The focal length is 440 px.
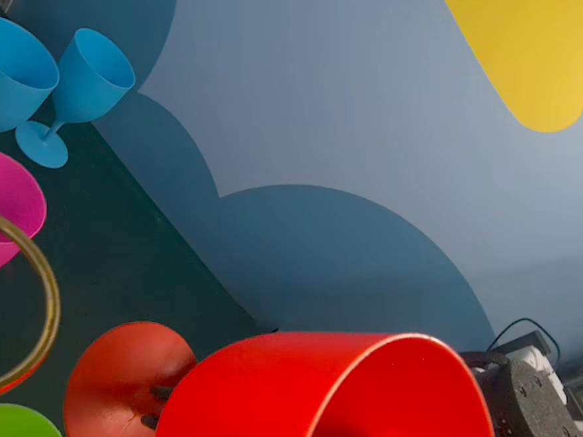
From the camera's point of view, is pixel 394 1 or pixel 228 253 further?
pixel 228 253

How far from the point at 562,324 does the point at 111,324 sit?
2.176 feet

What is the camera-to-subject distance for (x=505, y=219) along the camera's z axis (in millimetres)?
679

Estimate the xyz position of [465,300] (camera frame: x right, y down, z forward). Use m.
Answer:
(0.272, 0.127, 0.736)

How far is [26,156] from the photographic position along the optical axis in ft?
1.868

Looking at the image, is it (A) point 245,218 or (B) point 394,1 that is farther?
(A) point 245,218

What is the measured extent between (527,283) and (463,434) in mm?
633

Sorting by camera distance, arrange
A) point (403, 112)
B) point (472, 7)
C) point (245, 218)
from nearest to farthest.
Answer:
point (472, 7), point (403, 112), point (245, 218)

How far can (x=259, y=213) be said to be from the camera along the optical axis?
765 millimetres

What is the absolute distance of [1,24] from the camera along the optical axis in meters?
0.426

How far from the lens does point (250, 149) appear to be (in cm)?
72.9

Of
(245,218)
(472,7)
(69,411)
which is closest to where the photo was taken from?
(69,411)

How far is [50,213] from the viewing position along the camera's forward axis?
55.3 centimetres

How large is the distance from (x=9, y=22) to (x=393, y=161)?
0.509 metres

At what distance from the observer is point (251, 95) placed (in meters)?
0.697

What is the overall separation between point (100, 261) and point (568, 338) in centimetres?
70.7

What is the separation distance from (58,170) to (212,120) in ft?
0.809

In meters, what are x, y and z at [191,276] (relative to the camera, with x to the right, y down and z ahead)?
(-0.167, 0.092, 0.707)

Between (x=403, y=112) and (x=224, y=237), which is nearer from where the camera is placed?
(x=403, y=112)

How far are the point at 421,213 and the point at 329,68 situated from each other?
244mm

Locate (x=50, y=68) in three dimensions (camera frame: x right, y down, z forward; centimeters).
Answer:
(-25.7, -14.6, 45.8)

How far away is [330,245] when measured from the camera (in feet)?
2.483

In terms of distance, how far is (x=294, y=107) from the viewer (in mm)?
690
